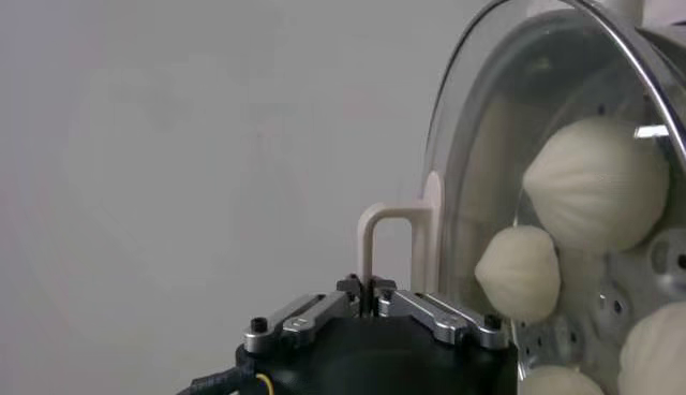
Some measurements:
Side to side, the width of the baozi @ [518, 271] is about 58 millimetres.
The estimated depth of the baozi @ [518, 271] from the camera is 261 millimetres.
